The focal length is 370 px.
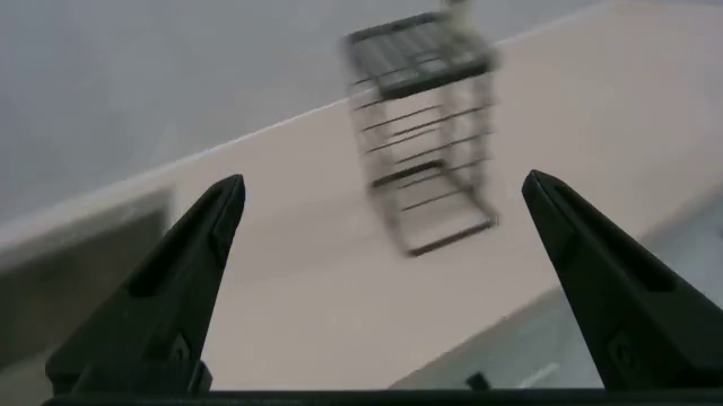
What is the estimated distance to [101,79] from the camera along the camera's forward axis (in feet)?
2.15

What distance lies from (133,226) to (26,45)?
1.106 ft

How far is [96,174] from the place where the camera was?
2.473 feet

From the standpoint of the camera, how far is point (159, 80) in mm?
673

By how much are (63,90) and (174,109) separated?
175 millimetres

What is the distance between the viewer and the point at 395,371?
0.40m

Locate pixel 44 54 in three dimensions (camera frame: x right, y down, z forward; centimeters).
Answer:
(-52.8, -25.7, 61.6)

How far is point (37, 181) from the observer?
0.73m

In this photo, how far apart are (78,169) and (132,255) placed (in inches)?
11.81

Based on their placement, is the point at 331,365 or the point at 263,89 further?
the point at 263,89

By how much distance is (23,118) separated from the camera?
2.148 feet

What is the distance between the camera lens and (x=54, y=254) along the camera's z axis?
1.991ft

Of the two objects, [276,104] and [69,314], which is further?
[276,104]

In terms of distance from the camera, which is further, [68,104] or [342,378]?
[68,104]

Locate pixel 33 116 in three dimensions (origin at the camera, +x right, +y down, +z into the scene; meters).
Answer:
(-0.583, -0.164, 0.656)

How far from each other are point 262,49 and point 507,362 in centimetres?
65.5

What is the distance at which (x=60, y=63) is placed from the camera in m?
0.63

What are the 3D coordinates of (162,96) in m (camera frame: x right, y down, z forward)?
(-0.375, -0.212, 0.695)

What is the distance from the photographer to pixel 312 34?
2.276ft

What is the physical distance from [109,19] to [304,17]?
0.32 metres
